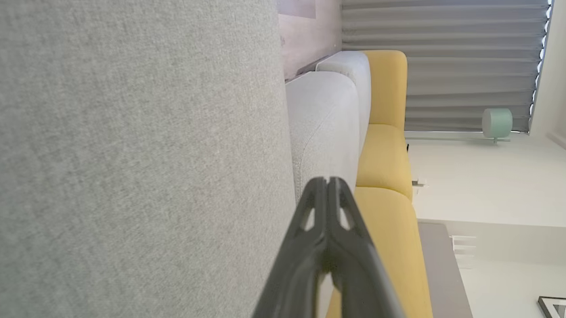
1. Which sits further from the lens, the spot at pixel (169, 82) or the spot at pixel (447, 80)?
The spot at pixel (447, 80) is deeper.
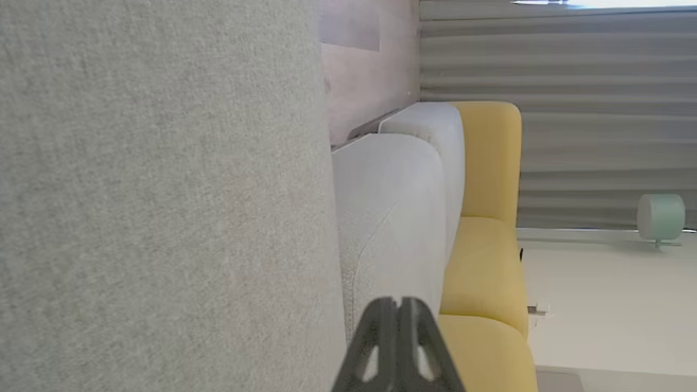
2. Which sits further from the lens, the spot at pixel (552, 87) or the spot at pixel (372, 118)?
The spot at pixel (552, 87) is deeper.
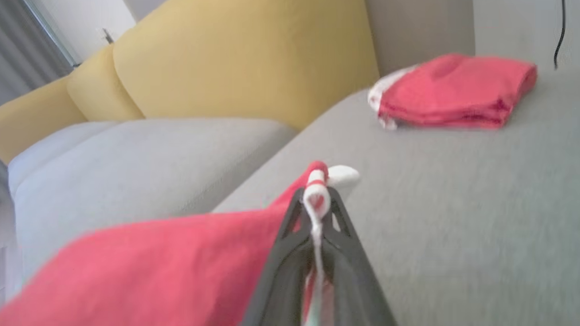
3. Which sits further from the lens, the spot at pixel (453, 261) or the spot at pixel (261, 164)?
The spot at pixel (261, 164) is deeper.
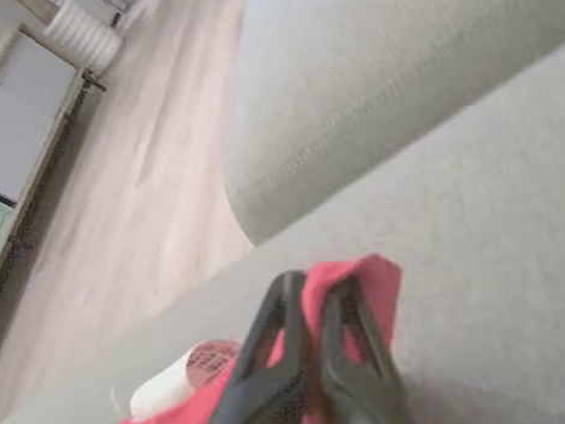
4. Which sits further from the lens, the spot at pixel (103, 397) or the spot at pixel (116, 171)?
The spot at pixel (116, 171) is deeper.
